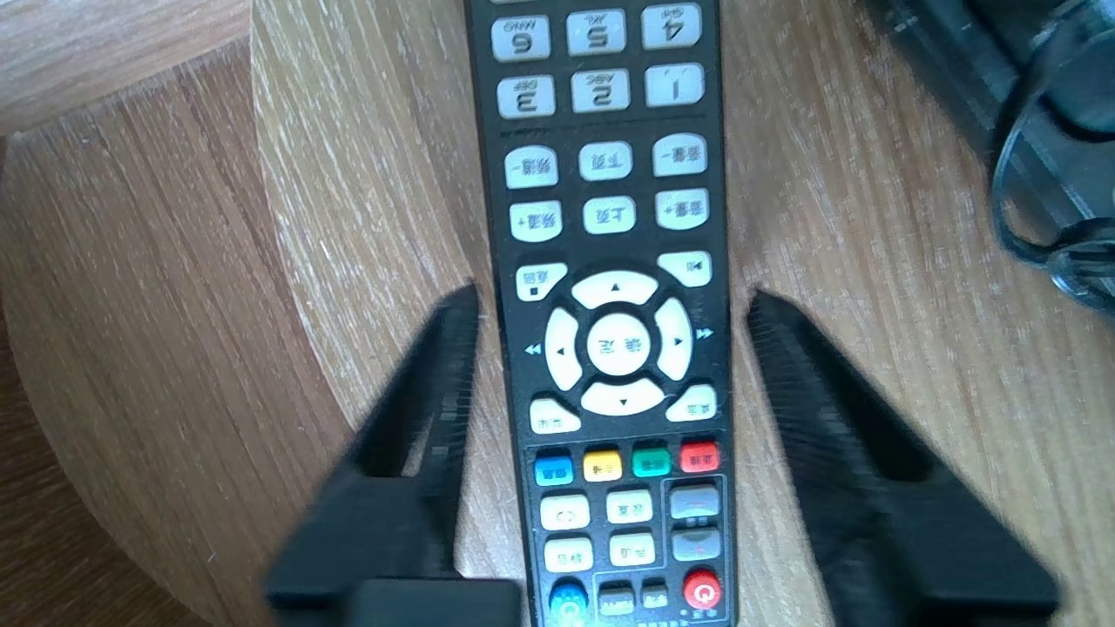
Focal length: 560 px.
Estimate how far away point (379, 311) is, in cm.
14.1
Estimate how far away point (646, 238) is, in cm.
10.5
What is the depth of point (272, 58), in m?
0.134
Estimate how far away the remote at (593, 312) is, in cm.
10.7
